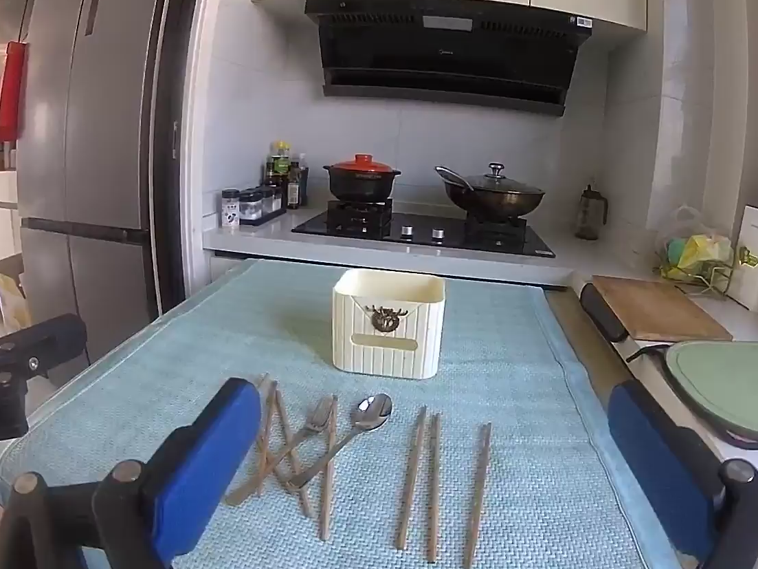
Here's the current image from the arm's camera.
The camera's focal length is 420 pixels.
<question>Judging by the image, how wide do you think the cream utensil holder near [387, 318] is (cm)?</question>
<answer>15.5 cm</answer>
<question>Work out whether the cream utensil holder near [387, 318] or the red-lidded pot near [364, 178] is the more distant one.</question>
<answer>The red-lidded pot</answer>
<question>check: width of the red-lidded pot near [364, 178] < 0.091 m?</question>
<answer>No</answer>
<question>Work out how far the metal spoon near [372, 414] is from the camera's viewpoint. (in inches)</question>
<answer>19.3 in</answer>
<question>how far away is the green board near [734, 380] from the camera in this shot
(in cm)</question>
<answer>47.7 cm</answer>
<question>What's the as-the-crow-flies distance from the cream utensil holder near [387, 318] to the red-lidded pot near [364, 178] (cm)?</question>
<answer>75.3 cm</answer>
